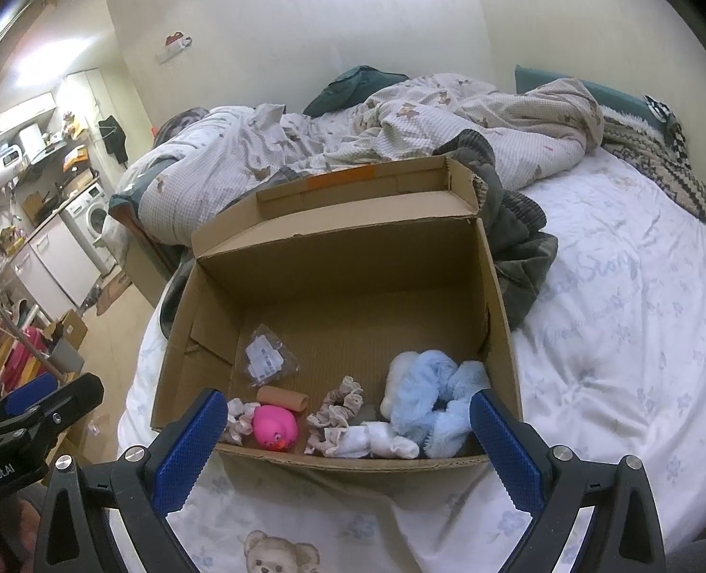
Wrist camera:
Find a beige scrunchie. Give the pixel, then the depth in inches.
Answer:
(337, 407), 9 in
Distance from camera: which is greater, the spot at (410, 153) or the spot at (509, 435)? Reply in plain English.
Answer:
For the spot at (410, 153) versus the spot at (509, 435), the deeper object is the spot at (410, 153).
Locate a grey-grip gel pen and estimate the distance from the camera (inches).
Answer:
No grey-grip gel pen in view, so I can't say.
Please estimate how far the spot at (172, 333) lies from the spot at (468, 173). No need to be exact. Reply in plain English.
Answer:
The vector from the spot at (172, 333) to the spot at (468, 173) has a length of 13 in.
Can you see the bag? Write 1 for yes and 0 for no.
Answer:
1
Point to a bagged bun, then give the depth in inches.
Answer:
The camera can't see the bagged bun from here.
